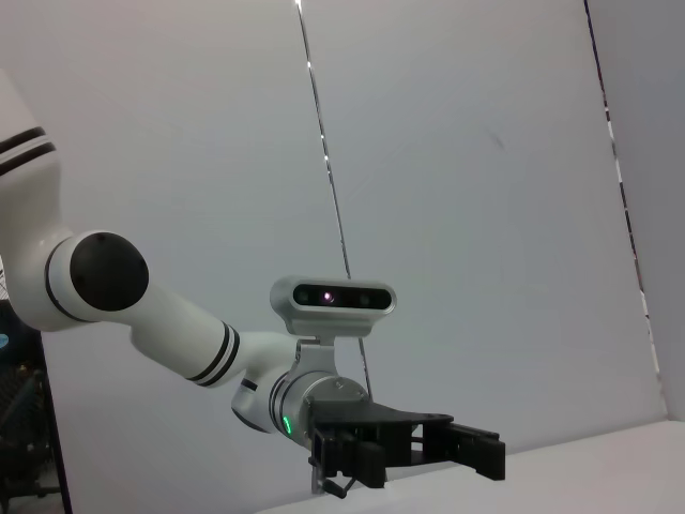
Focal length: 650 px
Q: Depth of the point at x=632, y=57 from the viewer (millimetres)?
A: 831 millimetres
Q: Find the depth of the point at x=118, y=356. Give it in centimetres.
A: 81.8 centimetres
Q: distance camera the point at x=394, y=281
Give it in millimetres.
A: 867 millimetres
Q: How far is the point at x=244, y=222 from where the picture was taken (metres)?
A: 0.842 metres
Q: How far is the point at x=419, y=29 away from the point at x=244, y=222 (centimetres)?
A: 34.6 centimetres
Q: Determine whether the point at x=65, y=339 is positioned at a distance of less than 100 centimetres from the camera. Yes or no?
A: Yes
